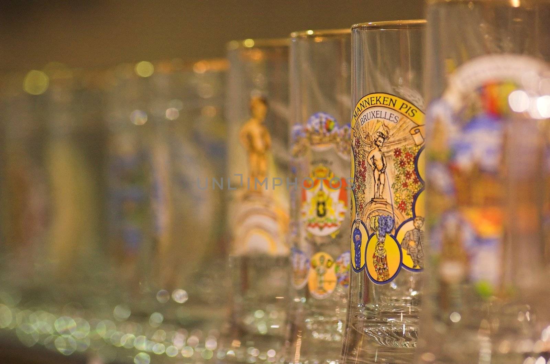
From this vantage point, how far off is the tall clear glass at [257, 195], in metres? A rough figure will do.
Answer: around 0.39 metres
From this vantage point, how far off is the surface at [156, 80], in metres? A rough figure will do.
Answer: around 0.50 metres
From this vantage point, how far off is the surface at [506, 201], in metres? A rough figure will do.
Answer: around 0.27 metres
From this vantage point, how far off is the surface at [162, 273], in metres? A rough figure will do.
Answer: around 0.50 metres
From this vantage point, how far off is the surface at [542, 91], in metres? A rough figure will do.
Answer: around 0.27 metres
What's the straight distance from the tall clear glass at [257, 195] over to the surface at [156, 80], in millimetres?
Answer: around 127 millimetres
